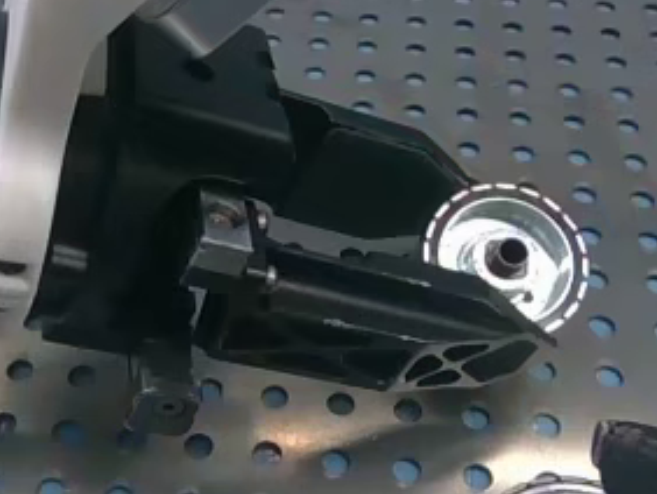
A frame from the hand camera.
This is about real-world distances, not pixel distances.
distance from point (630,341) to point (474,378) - 2.2 in.
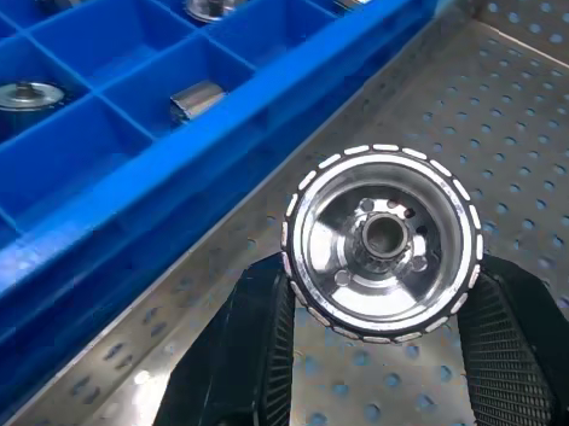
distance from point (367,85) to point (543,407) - 7.5 in.
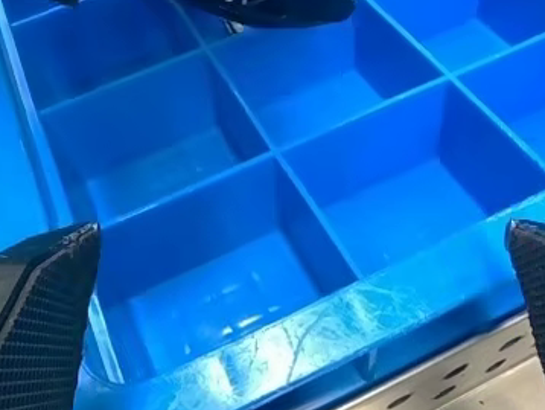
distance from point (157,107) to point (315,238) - 2.8 in.
